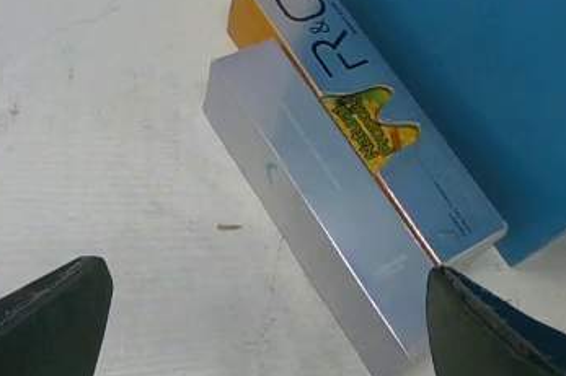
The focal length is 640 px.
> How far must the fingertips go to be at the long silver-grey cardboard toothpaste box @ (367, 266) in centimetres?
approximately 13.7 centimeters
